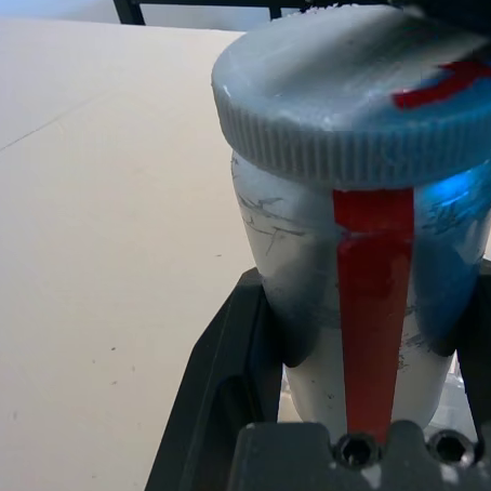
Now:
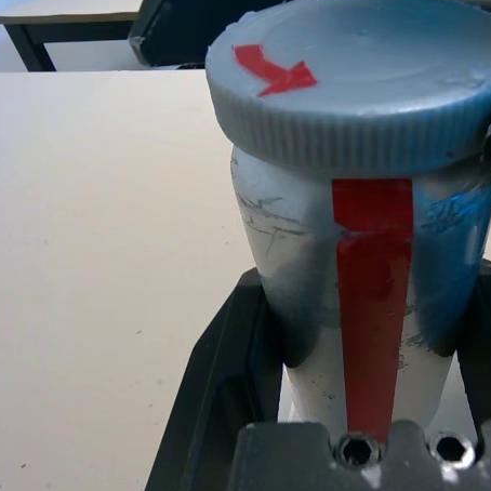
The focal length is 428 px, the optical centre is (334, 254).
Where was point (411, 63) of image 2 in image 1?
moved
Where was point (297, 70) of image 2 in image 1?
moved
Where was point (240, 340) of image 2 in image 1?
on the gripper
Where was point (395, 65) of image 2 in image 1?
moved
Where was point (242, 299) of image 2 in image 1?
on the gripper
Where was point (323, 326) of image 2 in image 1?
on the gripper
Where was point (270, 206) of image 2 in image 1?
on the gripper
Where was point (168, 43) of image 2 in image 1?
out of view
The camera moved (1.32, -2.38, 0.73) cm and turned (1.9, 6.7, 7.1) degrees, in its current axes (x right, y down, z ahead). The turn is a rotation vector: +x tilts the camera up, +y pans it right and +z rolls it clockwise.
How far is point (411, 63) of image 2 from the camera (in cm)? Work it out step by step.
Same point in image 1: it moved, so can't triangulate
Depth ~ 6.3 cm
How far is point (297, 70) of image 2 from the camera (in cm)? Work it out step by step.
Same point in image 1: it moved, so can't triangulate
Depth ~ 6.4 cm
